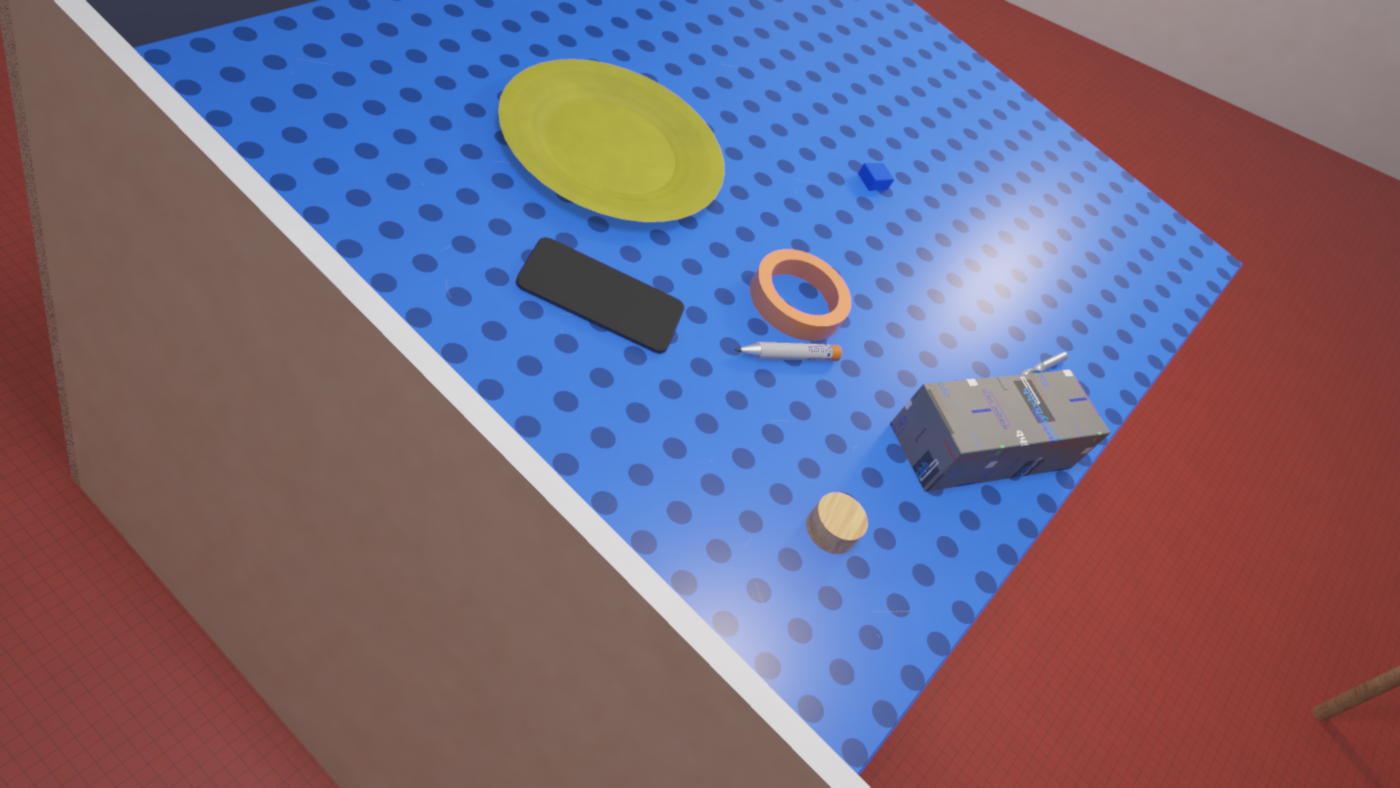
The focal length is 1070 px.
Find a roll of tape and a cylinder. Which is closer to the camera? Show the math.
Roll of tape: pixel (786, 313), depth ≈ 106.2 cm
Cylinder: pixel (836, 523), depth ≈ 92.2 cm
Compare the depths: 92.2 < 106.2
Closer to the camera: cylinder
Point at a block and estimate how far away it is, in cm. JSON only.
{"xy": [875, 176], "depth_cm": 126.9}
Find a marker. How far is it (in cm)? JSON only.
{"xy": [792, 351], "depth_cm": 104.7}
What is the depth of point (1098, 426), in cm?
105.9
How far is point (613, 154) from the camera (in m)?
1.146
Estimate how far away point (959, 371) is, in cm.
114.1
